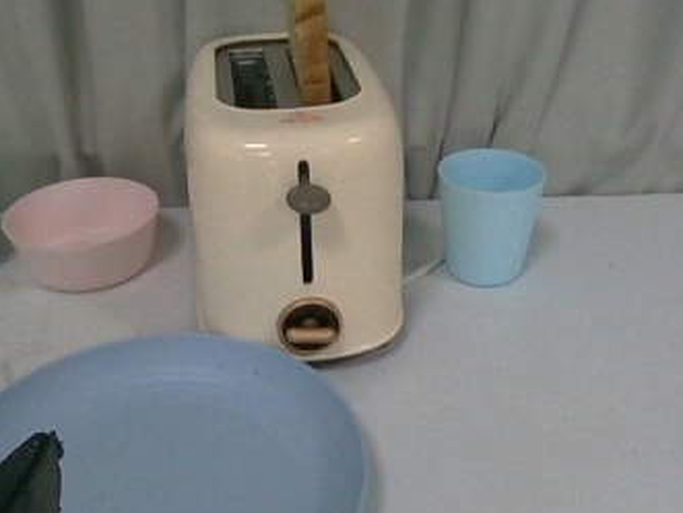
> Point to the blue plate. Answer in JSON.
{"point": [151, 491]}
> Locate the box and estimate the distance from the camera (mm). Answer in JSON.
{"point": null, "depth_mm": null}
